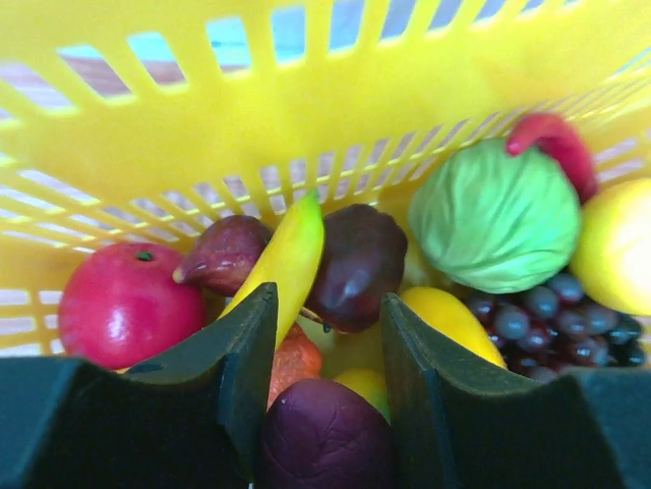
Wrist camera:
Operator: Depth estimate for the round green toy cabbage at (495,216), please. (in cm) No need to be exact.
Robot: Close to 22 cm.
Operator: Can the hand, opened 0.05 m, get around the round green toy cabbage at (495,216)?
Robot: No
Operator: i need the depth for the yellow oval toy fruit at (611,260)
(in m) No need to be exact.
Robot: Maybe 0.22 m.
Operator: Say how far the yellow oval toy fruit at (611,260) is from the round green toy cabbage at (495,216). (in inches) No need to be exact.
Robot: The distance is about 3 in.
